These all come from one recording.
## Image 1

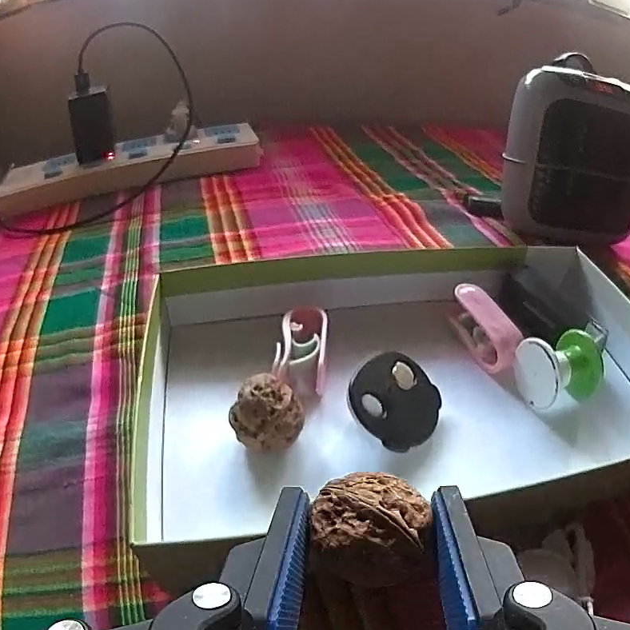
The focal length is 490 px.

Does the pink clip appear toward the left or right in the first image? Right.
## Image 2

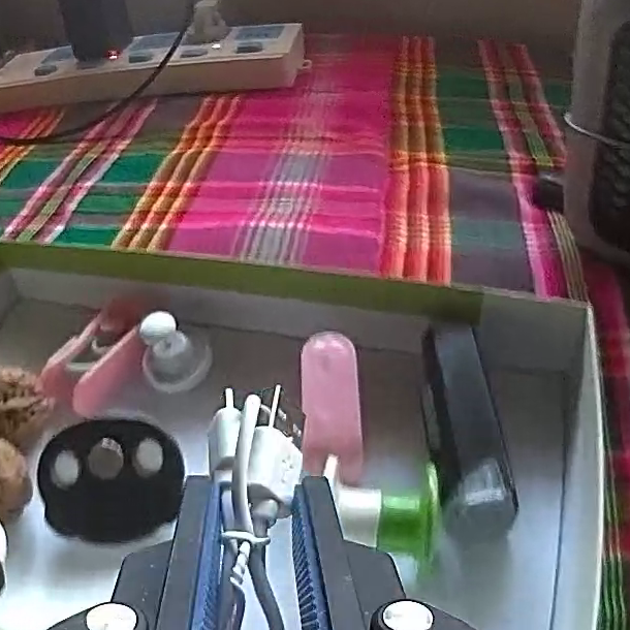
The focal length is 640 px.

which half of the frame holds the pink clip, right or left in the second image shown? Left.
